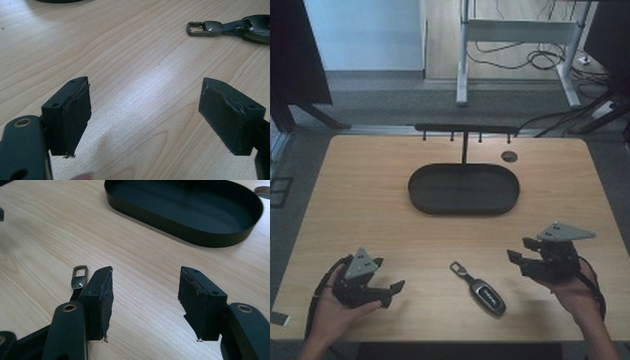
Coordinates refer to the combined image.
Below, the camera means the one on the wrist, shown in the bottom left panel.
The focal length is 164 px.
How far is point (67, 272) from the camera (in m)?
0.246
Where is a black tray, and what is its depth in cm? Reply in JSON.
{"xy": [213, 236], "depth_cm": 23.6}
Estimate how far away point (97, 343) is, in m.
0.186
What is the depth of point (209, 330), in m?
0.074
